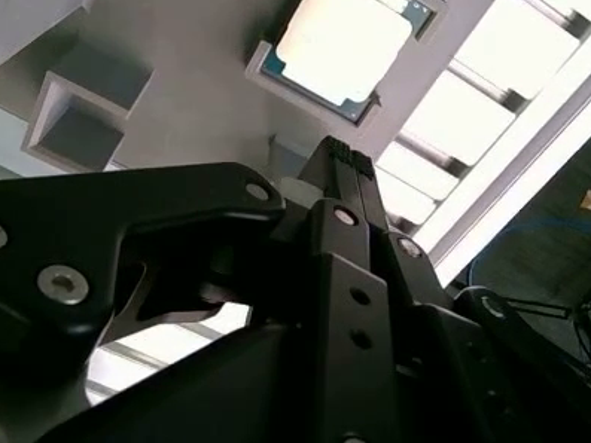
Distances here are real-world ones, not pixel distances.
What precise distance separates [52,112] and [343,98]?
0.384 ft

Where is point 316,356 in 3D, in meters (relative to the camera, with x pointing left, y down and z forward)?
(-0.003, 0.018, 0.081)

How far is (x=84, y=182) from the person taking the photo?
0.321ft

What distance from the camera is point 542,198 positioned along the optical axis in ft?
4.214

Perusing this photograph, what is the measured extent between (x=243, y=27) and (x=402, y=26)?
6.5 centimetres

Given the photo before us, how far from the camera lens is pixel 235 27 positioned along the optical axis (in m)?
0.242

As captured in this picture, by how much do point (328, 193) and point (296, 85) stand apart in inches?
4.30

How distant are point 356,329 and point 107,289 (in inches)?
1.45

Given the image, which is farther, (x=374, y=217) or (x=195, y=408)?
(x=374, y=217)

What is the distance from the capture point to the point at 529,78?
0.261 metres

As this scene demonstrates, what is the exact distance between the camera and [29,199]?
0.287 ft

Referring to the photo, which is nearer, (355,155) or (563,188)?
(355,155)

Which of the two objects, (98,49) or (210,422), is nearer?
(210,422)

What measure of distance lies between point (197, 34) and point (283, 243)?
0.156 meters

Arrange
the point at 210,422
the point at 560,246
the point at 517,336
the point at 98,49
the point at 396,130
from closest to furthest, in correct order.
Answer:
the point at 210,422
the point at 517,336
the point at 98,49
the point at 396,130
the point at 560,246

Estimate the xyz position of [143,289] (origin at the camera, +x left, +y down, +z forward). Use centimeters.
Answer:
(2.8, 1.2, 10.7)

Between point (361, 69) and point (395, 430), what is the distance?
18.5cm

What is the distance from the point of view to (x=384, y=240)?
13.1 centimetres

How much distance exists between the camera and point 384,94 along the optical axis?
0.845 feet

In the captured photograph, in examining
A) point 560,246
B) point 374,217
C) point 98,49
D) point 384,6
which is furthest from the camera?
point 560,246

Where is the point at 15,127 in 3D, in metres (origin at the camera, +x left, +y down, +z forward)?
(0.132, -0.044, 0.272)

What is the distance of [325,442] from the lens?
0.219 feet

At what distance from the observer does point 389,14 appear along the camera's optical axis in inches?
8.85
